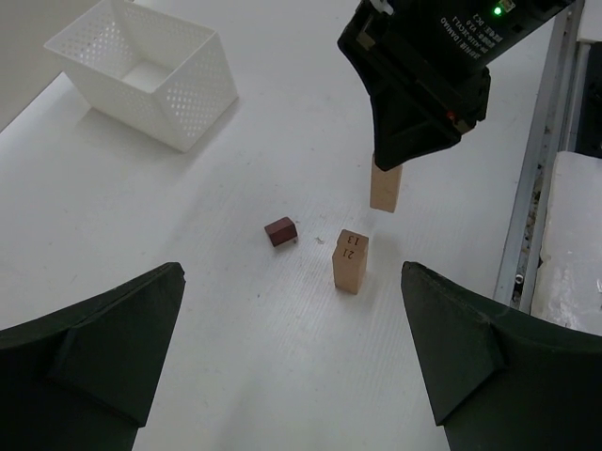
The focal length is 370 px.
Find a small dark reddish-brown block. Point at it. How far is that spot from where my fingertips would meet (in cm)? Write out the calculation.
Where the fingertips would meet: at (289, 270), depth ~ 14.9 cm
Small dark reddish-brown block: at (280, 230), depth ~ 39.0 cm
Forward = object depth - fingertip depth = 39.0 - 14.9 = 24.1 cm
Right of the fingertips ~ -1.8 cm
Down from the fingertips ~ -1.6 cm
Total distance = sqrt(forward**2 + right**2 + down**2) = sqrt(24.1**2 + (-1.8)**2 + (-1.6)**2) = 24.2 cm
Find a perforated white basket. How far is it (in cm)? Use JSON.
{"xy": [151, 68], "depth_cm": 56.6}
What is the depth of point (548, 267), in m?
0.36
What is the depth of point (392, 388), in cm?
32.6
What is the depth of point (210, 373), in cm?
34.8
